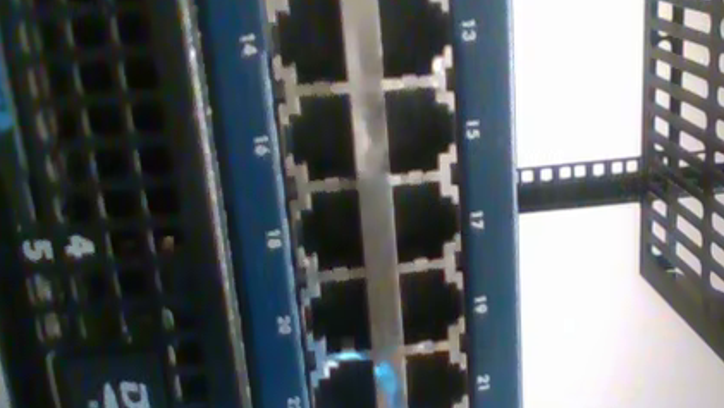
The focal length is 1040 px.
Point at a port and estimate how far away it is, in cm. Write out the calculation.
Position in the image: (420, 123)
Edge pixels: (417, 87), (423, 170)
Size in the image = √((423 − 417)² + (170 − 87)²) = 83 px
Real size ≈ 1.2 cm
Depth = focal length × real size / size in the image = 1040 × 1.2 / 83 = 15.0 cm
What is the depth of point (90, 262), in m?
0.14
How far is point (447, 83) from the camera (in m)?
0.15
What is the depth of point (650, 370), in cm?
453.8
